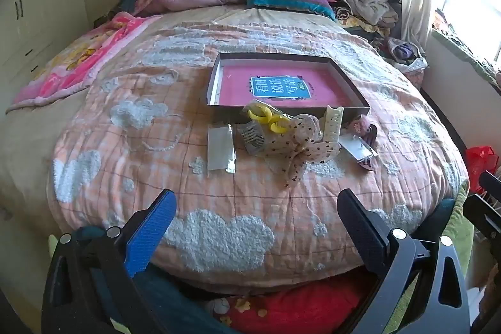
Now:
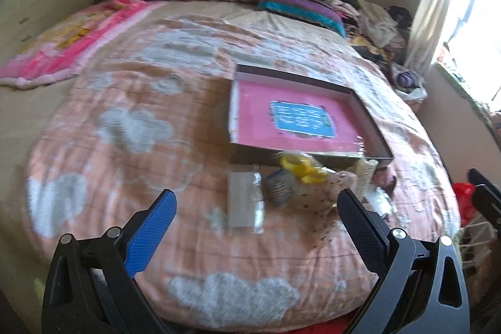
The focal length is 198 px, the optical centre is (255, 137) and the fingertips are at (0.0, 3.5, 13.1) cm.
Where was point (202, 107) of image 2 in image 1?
[192, 89]
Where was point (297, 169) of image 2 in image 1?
[263, 119]
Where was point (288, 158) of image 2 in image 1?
[253, 111]
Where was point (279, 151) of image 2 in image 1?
[245, 106]
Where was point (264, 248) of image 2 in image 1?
[238, 187]
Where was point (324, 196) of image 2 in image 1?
[290, 139]
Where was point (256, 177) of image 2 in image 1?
[229, 129]
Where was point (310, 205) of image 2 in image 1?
[277, 148]
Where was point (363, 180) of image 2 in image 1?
[331, 125]
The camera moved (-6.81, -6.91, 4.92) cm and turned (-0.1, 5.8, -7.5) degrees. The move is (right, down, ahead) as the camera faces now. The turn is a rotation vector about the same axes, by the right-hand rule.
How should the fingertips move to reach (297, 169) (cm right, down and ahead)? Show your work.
Match in image 1: (263, 119)
Lens distortion: small
With the camera's turn undone = (263, 119) rotated by (0.1, -5.8, 7.5) degrees = (245, 119)
Disparity in x = 245 - 297 = -52 px
Pixels from centre = 245 - 255 = -10 px
Depth = (focal length * move right - pixels from centre * move ahead) / disparity = (198 * (-6.81) - (-10) * 4.92) / (-52) = (-1348.38 - (-49.2)) / (-52) = -1299.18 / (-52) = 25.0 cm
Right of the camera ≈ 5.5 cm
Down from the camera ≈ 4.1 cm
Offset = (right, down, depth) - fingertips = (5.5, 4.1, 25.0) - (0.0, 3.5, 13.1) = (5.5, 0.6, 11.9) cm
If I closed now, would that point be between the fingertips? no
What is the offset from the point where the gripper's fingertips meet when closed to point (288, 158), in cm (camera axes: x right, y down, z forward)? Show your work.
Match in image 1: (253, 111)
Lens distortion: small
With the camera's turn undone = (253, 111) rotated by (0.1, -5.8, 7.5) degrees = (236, 109)
Disparity in x = 236 - 288 = -52 px
Pixels from centre = 236 - 255 = -19 px
Depth = (focal length * move right - pixels from centre * move ahead) / disparity = (198 * (-6.81) - (-19) * 4.92) / (-52) = (-1348.38 - (-93.48)) / (-52) = -1254.9 / (-52) = 24.1 cm
Right of the camera ≈ 4.2 cm
Down from the camera ≈ 2.6 cm
Offset = (right, down, depth) - fingertips = (4.2, 2.6, 24.1) - (0.0, 3.5, 13.1) = (4.2, -0.9, 11.0) cm
If I closed now, would that point be between the fingertips? no
